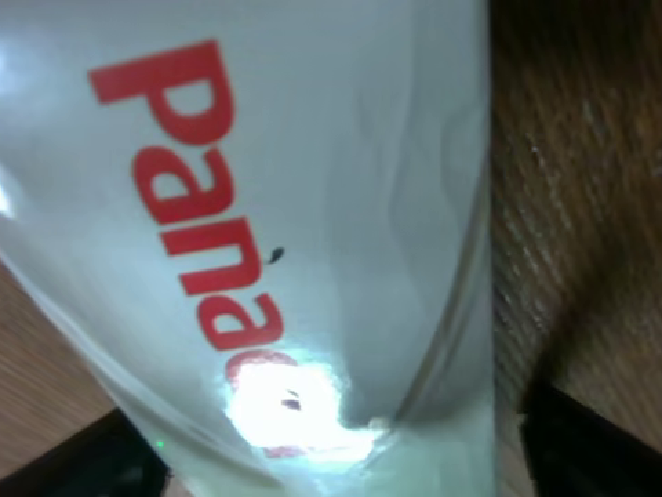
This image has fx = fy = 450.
deeper of the spot at <400, 409> and the spot at <98, 410> - The spot at <98, 410>.
viewer distance to the spot at <94, 431> - 0.074 m.
est. distance the spot at <197, 214> to the spot at <94, 431> - 0.054 m.
the spot at <657, 185> or the spot at <197, 214> in front - The spot at <197, 214>.
distance from camera to the spot at <575, 307> - 0.082 m.
viewer distance to the spot at <566, 325> - 0.085 m.
